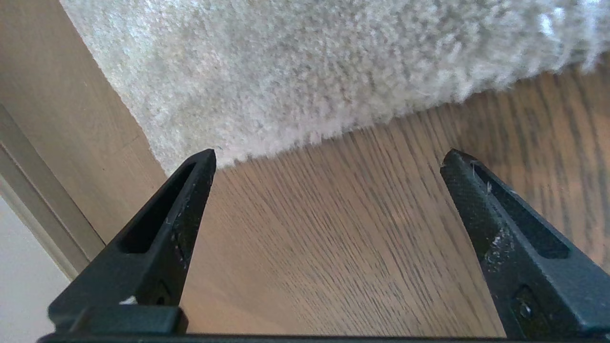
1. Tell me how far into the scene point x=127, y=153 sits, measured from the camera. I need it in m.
0.314 m
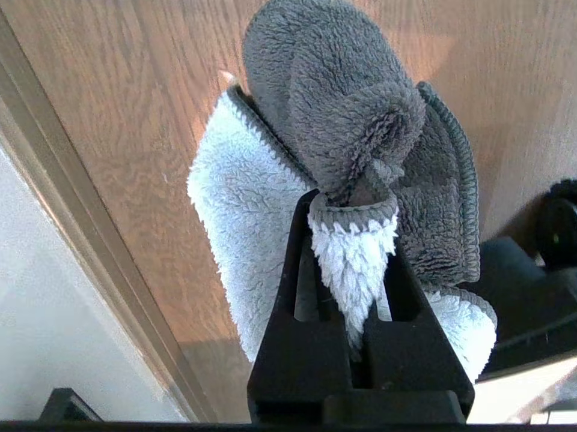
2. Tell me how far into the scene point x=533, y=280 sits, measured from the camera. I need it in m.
0.376 m
